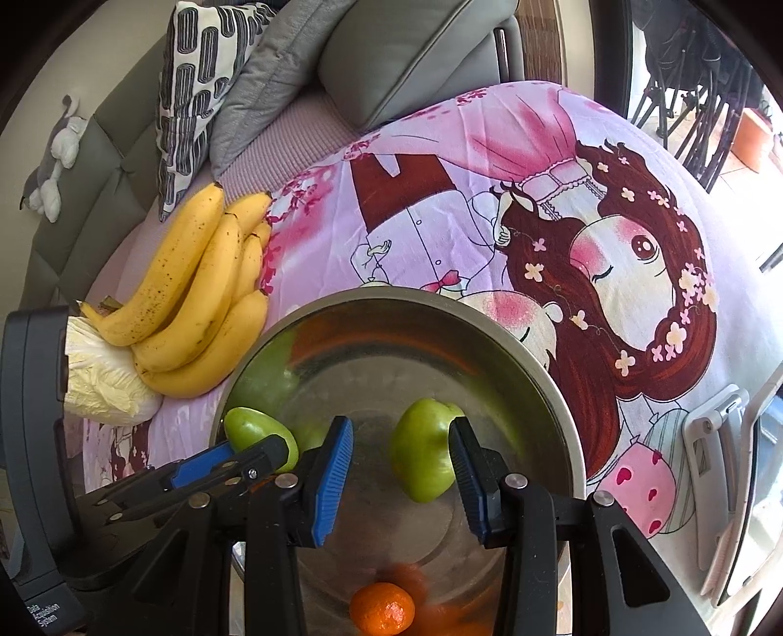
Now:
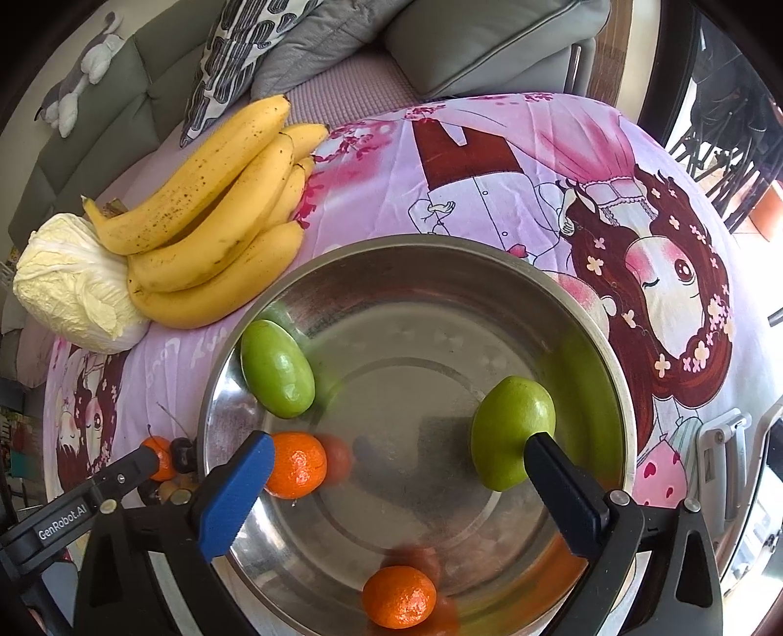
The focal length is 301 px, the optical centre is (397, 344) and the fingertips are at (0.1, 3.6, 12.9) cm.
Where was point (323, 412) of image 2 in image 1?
[304, 456]
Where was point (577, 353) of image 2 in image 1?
[511, 376]
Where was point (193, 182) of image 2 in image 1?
[161, 279]
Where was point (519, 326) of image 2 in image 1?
[455, 356]
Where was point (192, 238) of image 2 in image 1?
[175, 325]
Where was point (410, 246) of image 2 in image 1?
[341, 305]
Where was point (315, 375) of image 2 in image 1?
[292, 429]
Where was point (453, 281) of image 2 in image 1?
[387, 326]
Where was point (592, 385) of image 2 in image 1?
[532, 405]
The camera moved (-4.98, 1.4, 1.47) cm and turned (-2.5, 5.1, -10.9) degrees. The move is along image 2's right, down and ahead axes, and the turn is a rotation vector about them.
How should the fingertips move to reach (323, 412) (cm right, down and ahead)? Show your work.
In image 1: (304, 456)
Lens distortion: too large to triangulate
Depth: about 17.1 cm
Right of the camera: about -4.4 cm
Down from the camera: about 4.0 cm
Offset = (right, down, depth) - fingertips = (-4.4, 4.0, 17.1) - (0.1, 3.6, 12.9) = (-4.5, 0.4, 4.2) cm
Would closing now pinch that exact spot? no
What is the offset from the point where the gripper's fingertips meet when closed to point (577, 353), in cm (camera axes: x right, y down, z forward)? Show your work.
In image 1: (511, 376)
Lens distortion: too large to triangulate
Depth: about 13.0 cm
Right of the camera: about 8.9 cm
Down from the camera: about 0.5 cm
Offset = (right, down, depth) - fingertips = (8.9, 0.5, 13.0) - (0.1, 3.6, 12.9) = (8.8, -3.1, 0.1) cm
Would closing now pinch that exact spot? no
